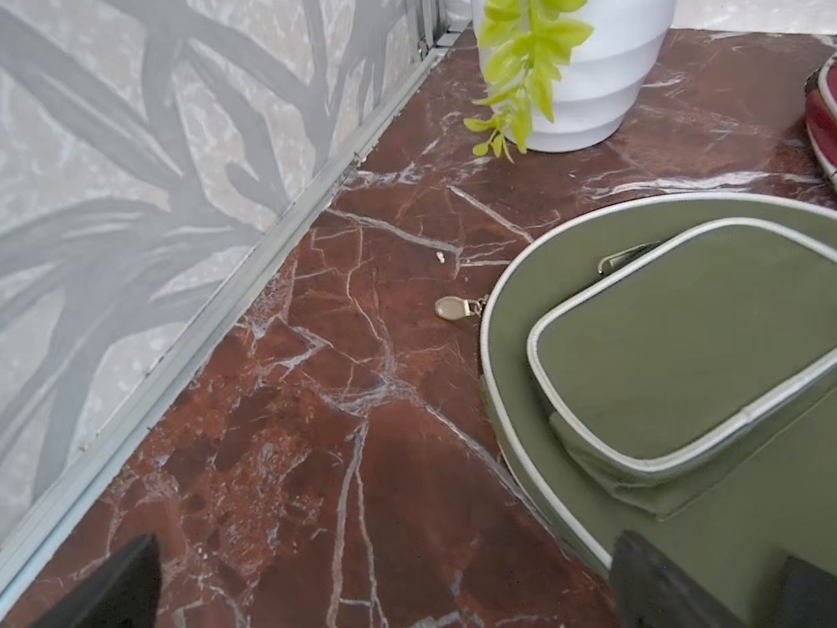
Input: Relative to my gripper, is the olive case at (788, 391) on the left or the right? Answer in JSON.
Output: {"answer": "right"}
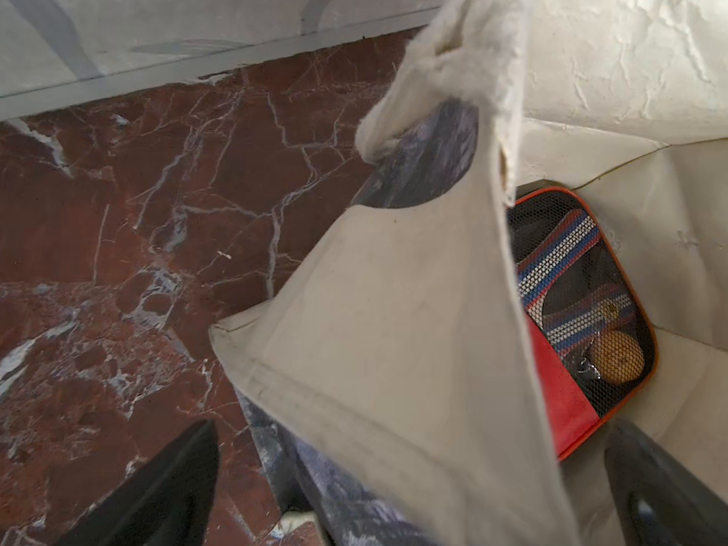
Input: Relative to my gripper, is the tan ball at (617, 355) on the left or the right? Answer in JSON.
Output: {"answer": "right"}
